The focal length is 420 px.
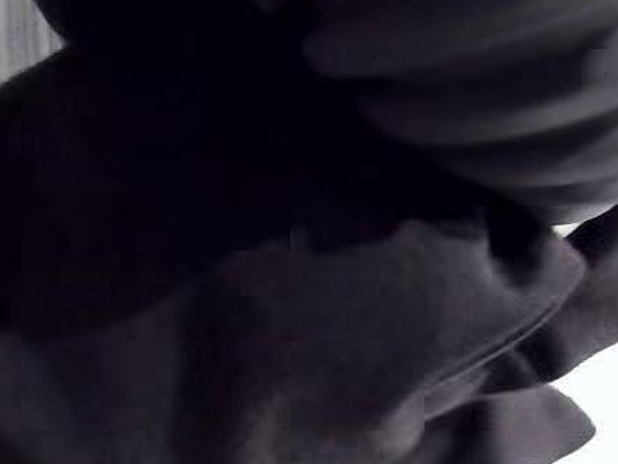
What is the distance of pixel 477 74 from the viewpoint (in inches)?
2.91

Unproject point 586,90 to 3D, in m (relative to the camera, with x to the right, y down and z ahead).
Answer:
(0.041, -0.021, 0.065)

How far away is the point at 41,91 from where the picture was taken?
64mm

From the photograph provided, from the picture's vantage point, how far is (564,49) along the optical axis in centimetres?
6.7

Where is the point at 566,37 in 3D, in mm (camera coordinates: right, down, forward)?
(39, -30, 66)

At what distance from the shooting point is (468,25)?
6.8 centimetres

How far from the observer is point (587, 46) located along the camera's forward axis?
0.215 ft

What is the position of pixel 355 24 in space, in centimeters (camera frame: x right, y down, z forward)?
(0.8, -3.6, 7.5)

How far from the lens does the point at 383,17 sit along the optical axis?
72 mm

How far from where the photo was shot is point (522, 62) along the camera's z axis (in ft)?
0.229

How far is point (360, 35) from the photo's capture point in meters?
0.076

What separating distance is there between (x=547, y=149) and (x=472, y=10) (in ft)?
0.087

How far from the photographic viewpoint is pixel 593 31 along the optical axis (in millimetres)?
65

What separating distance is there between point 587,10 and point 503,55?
0.012 metres
